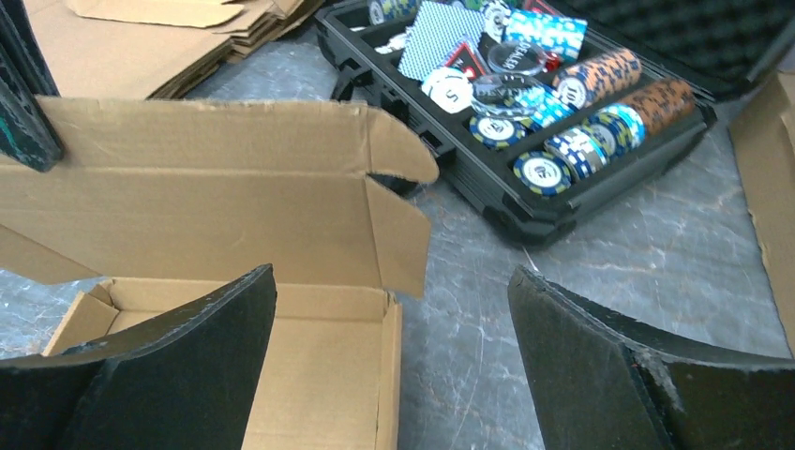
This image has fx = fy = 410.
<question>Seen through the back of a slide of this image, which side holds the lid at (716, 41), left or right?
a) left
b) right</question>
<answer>a</answer>
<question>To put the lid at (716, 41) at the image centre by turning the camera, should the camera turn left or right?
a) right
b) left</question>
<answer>a</answer>
